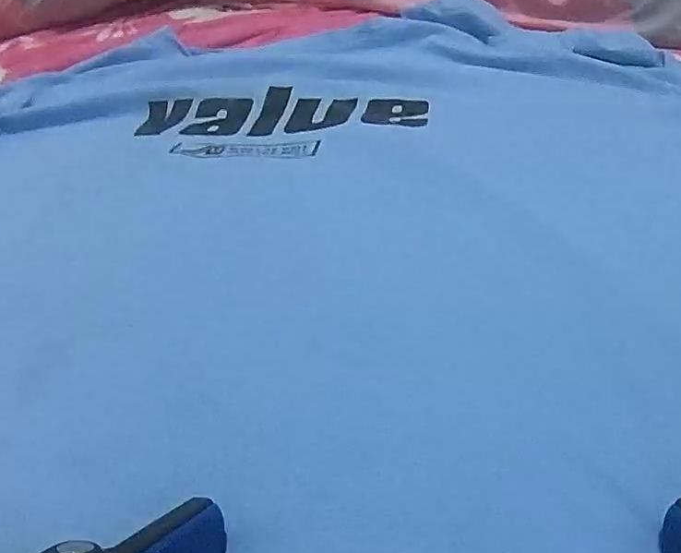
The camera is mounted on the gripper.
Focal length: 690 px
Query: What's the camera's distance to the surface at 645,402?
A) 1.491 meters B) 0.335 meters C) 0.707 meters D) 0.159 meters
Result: D) 0.159 meters
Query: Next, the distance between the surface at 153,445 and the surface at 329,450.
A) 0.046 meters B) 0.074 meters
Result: A) 0.046 meters
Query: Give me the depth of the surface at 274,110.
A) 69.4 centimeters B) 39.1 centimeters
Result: B) 39.1 centimeters
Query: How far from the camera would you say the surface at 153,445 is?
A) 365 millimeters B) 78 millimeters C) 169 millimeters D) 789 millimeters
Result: C) 169 millimeters
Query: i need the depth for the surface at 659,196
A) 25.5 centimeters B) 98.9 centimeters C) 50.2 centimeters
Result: A) 25.5 centimeters
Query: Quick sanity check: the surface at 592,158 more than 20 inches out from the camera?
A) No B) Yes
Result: A) No
